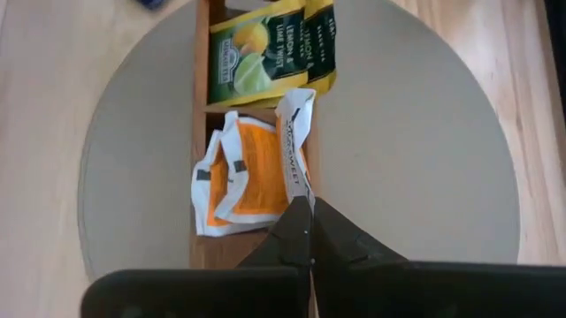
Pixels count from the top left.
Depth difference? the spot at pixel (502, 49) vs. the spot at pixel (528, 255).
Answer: about 4.2 centimetres
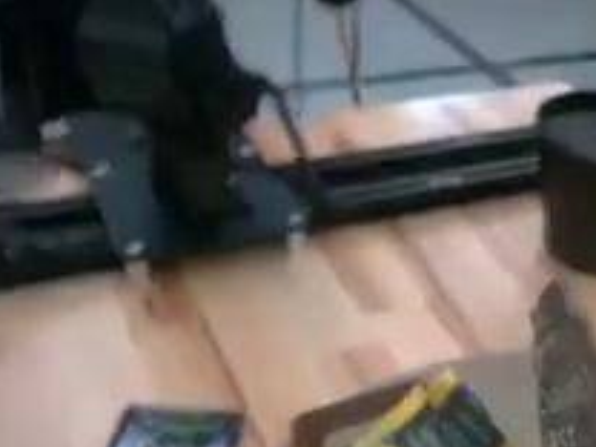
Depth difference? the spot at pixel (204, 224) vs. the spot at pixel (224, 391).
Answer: about 11.5 centimetres
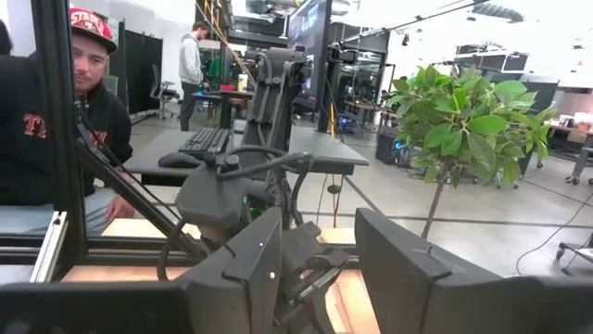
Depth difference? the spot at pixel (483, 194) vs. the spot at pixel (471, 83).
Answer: about 377.8 centimetres
